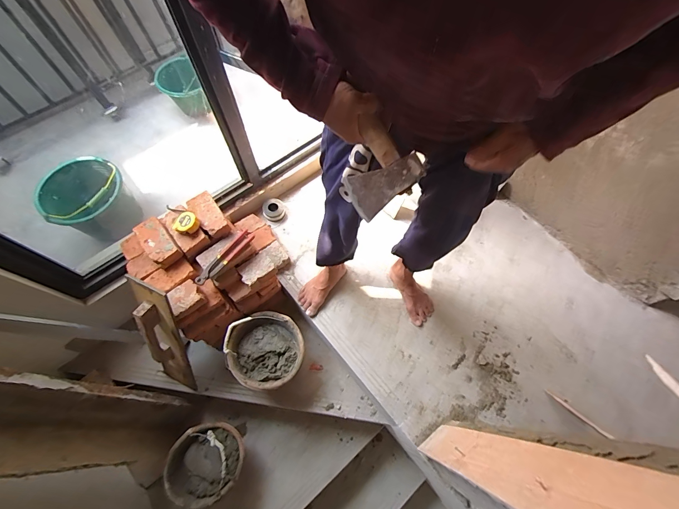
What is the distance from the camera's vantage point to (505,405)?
1.005 metres

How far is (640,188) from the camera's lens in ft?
3.038

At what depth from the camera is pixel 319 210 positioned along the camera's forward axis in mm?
1299

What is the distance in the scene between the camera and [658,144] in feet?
2.724

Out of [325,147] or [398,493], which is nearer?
[325,147]

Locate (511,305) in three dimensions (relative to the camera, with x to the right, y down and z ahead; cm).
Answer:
(61.6, 18.1, 114.3)

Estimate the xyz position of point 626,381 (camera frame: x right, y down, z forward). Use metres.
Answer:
(0.938, 0.415, 1.044)

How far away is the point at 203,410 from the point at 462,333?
3.204ft

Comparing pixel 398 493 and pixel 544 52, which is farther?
pixel 398 493

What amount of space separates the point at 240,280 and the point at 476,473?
2.604ft

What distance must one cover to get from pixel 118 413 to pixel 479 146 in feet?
3.700

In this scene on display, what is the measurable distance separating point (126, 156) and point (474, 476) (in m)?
1.746

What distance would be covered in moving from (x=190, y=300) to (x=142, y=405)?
0.385m

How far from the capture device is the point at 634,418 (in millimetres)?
992

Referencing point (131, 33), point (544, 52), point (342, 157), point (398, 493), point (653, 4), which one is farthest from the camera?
point (131, 33)

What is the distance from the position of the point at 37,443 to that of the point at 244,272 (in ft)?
1.962

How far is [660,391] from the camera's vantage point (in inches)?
40.05

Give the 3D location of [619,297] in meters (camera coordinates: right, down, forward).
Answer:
(1.011, 0.155, 1.153)

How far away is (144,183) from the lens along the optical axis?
4.873ft

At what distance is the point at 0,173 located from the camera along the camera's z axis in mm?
1308

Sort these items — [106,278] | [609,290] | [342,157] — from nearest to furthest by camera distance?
[342,157]
[106,278]
[609,290]

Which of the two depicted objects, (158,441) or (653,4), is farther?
(158,441)

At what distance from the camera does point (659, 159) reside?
2.787ft
